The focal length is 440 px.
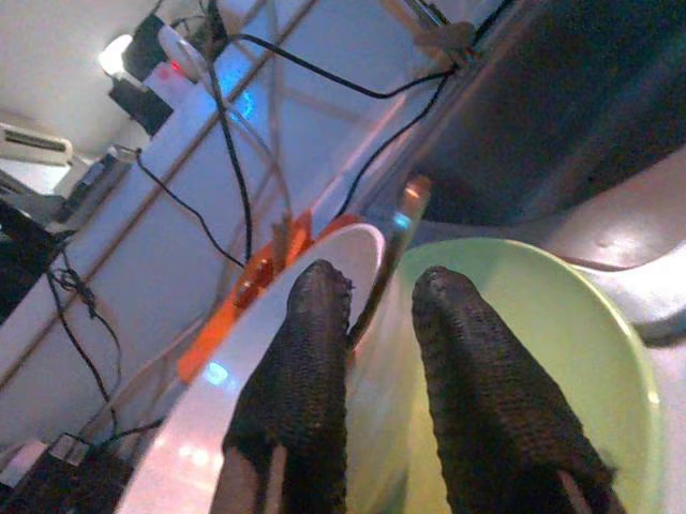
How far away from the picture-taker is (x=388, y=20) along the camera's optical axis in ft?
1.733

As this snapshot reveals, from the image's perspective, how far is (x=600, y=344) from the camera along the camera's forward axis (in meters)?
0.141

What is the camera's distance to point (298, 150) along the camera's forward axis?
54.6 cm

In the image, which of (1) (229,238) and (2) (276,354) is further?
(1) (229,238)

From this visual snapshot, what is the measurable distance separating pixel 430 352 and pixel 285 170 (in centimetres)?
49.0

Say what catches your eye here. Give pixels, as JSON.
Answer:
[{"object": "thin utensil handle", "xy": [386, 269]}]

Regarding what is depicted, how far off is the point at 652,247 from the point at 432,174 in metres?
0.339

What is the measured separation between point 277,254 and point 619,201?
247 millimetres

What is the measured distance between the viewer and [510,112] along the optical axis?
491 mm

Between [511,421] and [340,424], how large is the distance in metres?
0.024

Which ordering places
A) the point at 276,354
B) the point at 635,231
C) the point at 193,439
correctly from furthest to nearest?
1. the point at 193,439
2. the point at 635,231
3. the point at 276,354

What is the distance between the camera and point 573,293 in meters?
0.159

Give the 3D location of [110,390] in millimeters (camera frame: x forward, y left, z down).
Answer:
(550, 298, 163)

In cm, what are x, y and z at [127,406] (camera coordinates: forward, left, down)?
(55.4, 28.0, 18.5)

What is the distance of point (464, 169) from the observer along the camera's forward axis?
48.7 centimetres

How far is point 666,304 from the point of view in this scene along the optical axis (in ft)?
0.446

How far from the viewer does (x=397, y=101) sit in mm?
552
